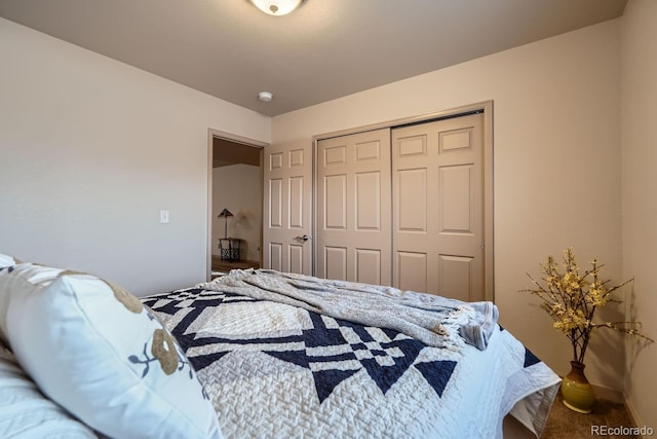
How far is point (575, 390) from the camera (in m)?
1.825
